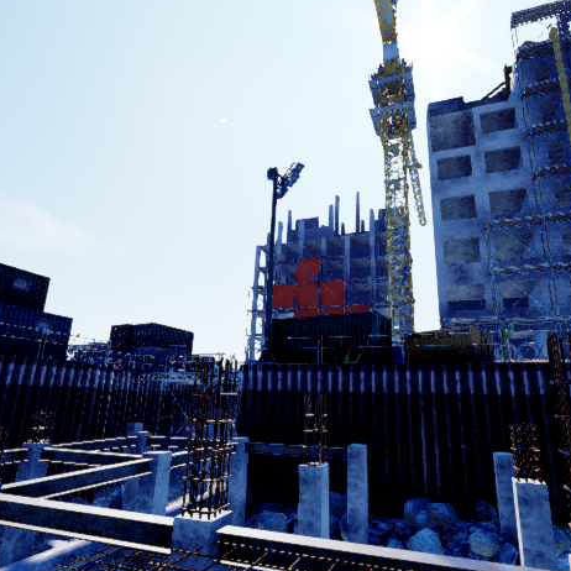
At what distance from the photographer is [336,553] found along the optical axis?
503 cm

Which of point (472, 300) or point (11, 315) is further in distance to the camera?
point (472, 300)

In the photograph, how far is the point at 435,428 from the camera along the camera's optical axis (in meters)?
15.7

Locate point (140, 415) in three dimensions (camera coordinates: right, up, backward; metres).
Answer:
(-10.57, -9.64, -30.09)

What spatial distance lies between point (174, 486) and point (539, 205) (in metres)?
34.9

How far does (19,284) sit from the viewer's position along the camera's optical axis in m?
23.6

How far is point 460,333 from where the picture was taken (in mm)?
16520

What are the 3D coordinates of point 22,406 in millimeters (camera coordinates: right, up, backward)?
(-11457, -5307, -18310)

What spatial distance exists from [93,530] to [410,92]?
59.5 meters

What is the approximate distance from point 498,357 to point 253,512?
732 inches

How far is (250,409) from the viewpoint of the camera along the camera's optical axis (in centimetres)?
1904

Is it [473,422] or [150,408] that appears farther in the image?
[150,408]

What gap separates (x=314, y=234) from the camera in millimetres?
70348

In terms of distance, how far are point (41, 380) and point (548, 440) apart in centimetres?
2162

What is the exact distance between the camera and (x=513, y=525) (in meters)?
11.9

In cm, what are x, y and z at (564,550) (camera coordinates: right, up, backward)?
(809, -766, -1087)

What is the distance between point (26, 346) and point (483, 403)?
21956 mm

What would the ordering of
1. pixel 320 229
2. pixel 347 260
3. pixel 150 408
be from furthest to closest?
1. pixel 320 229
2. pixel 347 260
3. pixel 150 408

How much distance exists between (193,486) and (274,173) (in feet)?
64.9

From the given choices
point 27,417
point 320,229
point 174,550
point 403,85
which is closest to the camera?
point 174,550

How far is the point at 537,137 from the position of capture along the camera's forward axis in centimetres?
3229

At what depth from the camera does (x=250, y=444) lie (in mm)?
16363

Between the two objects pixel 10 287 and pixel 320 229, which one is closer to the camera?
pixel 10 287
